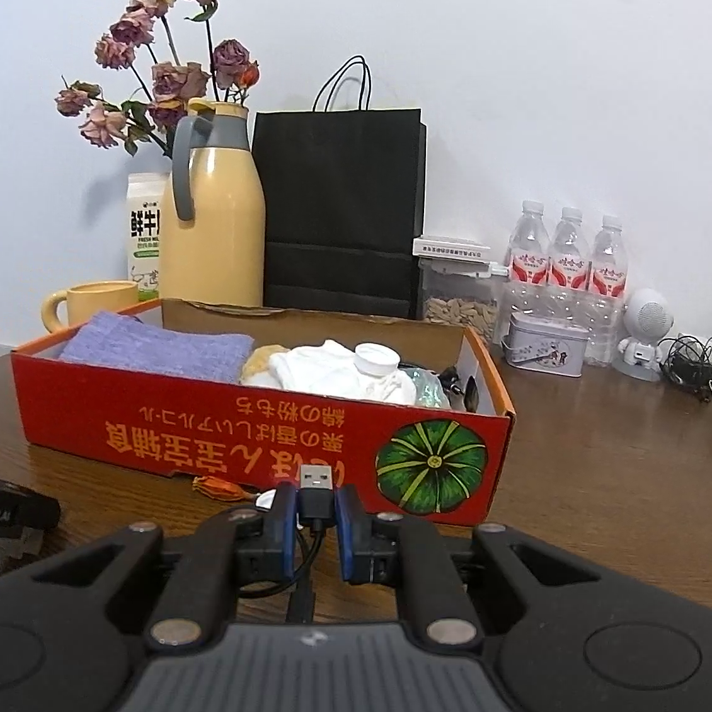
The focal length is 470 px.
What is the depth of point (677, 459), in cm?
33.2
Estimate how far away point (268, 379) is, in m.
0.32
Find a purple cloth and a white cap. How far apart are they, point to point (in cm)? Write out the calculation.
Purple cloth: pixel (120, 342), depth ~ 34.9 cm
White cap: pixel (372, 359), depth ~ 29.9 cm
Gap in the image plane ~ 19.2 cm
Depth gap = 34.9 - 29.9 = 5.0 cm
Total distance = sqrt(gap in the image plane**2 + depth gap**2) = sqrt(19.2**2 + 5.0**2) = 19.8 cm
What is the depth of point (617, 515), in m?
0.26
